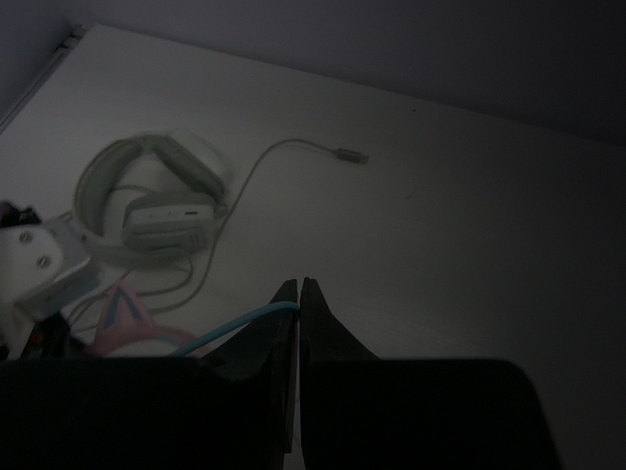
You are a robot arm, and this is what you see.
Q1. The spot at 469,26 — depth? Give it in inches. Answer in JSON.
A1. {"value_in": 20.2}

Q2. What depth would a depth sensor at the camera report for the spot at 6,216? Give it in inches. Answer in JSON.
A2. {"value_in": 8.1}

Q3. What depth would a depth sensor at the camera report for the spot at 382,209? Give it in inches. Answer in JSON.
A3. {"value_in": 21.5}

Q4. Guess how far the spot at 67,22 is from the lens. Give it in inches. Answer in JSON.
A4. {"value_in": 29.3}

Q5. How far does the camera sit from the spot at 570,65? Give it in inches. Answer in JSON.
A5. {"value_in": 20.3}

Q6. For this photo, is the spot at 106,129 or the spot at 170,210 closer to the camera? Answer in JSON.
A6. {"value": "spot at 170,210"}

